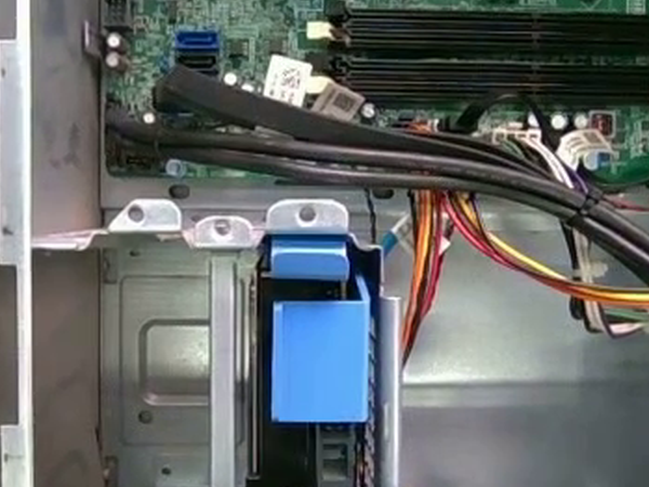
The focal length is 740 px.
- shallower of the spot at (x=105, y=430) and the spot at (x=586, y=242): The spot at (x=586, y=242)
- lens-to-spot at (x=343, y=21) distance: 284 millimeters
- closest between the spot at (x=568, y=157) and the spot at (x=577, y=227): The spot at (x=577, y=227)
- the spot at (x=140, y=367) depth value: 307 millimeters
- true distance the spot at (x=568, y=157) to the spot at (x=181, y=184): 154 millimeters
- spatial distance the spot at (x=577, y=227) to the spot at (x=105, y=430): 203 millimeters
